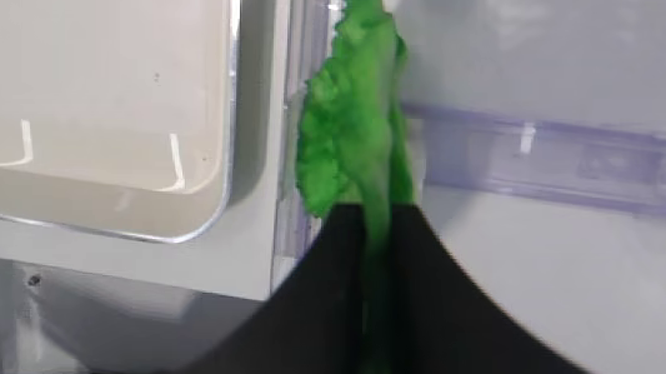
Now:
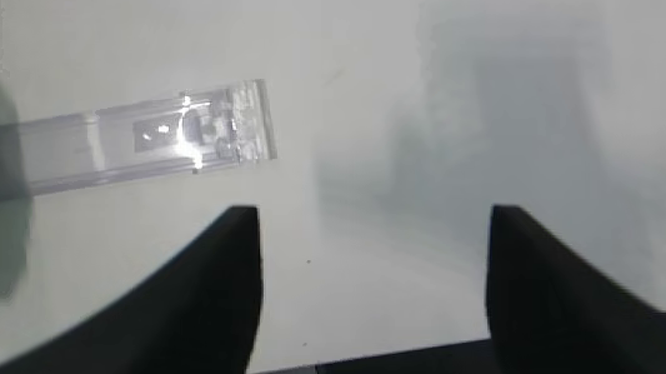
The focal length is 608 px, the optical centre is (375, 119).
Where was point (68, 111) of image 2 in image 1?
[521, 114]
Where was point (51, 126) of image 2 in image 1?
[498, 124]
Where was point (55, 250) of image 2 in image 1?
[458, 244]
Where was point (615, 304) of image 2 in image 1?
on the gripper
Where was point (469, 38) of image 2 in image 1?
out of view
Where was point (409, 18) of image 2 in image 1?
out of view
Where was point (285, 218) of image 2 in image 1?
out of view
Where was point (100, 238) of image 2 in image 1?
[507, 247]
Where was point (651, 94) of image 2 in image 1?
out of view
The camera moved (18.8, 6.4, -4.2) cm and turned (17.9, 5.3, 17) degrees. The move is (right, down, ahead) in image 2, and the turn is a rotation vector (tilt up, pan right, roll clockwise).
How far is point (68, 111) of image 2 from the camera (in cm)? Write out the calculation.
Match in image 1: (521, 114)
Lens distortion: small
With the camera's turn undone = (521, 114) rotated by (-17.9, -5.3, -17) degrees = (488, 269)
Shift in x = 488 - 68 = 420 px
Pixels from centre = 488 - 375 = 113 px
Depth = (focal length * move right - pixels from centre * move ahead) / shift = (608 * 18.8 - 113 * (-4.2)) / 420 = (11430.4 - (-474.6)) / 420 = 11905 / 420 = 28.3 cm
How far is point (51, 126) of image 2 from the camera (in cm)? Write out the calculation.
Match in image 1: (498, 124)
Lens distortion: small
With the camera's turn undone = (498, 124) rotated by (-17.9, -5.3, -17) degrees = (470, 287)
Shift in x = 470 - 51 = 419 px
Pixels from centre = 470 - 375 = 95 px
Depth = (focal length * move right - pixels from centre * move ahead) / shift = (608 * 18.8 - 95 * (-4.2)) / 419 = (11430.4 - (-399)) / 419 = 11829.4 / 419 = 28.2 cm
